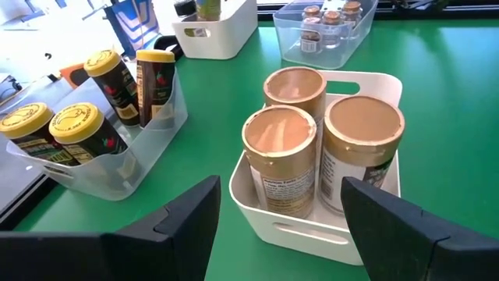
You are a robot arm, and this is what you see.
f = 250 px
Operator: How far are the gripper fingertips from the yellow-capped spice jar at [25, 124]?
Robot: 29.4 cm.
